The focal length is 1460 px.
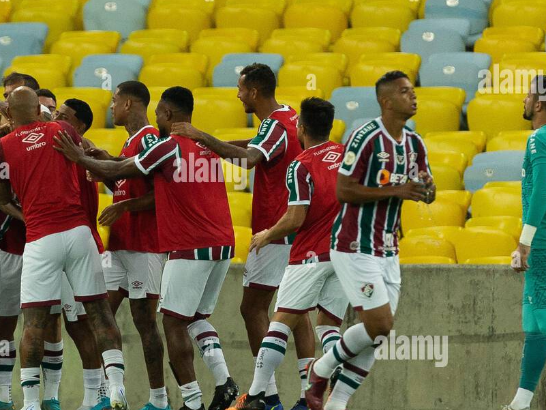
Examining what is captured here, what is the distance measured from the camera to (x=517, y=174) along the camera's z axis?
1242cm

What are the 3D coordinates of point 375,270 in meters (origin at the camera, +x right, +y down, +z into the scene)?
(0.55, 0.35, 7.91)

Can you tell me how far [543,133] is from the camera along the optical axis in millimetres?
8828

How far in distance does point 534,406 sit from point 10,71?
609 cm

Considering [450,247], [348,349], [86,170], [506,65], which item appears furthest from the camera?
[506,65]

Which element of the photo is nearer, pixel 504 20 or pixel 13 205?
pixel 13 205

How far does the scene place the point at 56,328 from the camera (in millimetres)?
10032

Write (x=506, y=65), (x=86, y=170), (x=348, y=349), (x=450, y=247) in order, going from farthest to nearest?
(x=506, y=65), (x=450, y=247), (x=86, y=170), (x=348, y=349)

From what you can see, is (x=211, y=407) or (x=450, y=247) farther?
(x=450, y=247)

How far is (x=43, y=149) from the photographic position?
9.29 meters

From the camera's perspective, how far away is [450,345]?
34.8 feet

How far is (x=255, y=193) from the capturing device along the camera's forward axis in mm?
9973

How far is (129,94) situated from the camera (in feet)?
32.5

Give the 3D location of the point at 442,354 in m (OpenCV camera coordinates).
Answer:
(1.22, 1.08, 10.62)

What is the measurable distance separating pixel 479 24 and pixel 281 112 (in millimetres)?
5861

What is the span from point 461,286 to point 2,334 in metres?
3.29

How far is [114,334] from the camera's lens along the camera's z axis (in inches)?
371

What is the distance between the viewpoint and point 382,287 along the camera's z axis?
791 centimetres

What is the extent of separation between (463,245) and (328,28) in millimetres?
4786

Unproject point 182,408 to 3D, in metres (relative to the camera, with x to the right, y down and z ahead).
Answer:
(-0.61, 1.36, 9.72)

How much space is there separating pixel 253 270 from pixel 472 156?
3.81 m

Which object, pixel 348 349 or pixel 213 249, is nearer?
pixel 348 349

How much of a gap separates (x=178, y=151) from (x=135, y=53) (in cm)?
607
